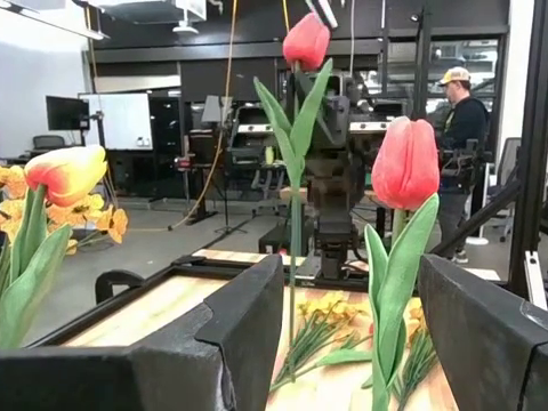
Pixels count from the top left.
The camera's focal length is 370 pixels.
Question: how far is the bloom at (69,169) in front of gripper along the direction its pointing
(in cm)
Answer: 11.6 cm.

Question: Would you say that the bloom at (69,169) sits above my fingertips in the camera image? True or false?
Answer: True.

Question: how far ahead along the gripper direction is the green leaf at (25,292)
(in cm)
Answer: 7.6 cm.

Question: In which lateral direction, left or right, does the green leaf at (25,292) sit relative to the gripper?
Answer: Left.

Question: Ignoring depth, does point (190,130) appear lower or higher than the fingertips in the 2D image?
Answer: Higher.

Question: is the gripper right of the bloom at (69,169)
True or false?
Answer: True.

